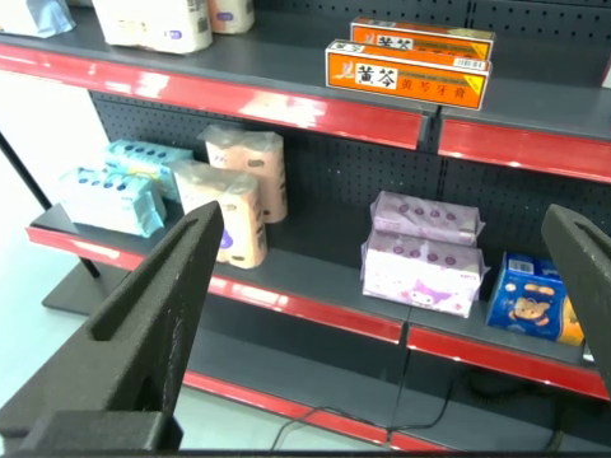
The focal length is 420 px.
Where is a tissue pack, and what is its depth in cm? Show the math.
Pixel: (110, 201)
Endpoints: (61, 189), (164, 211)
Size in pixels = √((164 - 61)² + (211 - 189)²) = 105 px
Real size ≈ 19.8 cm
Distance = focal length · real size / size in pixels = 420 · 19.8 / 105 = 79.2 cm
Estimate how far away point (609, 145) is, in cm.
40.5
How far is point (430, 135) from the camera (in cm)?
45.9
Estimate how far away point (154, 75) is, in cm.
50.6
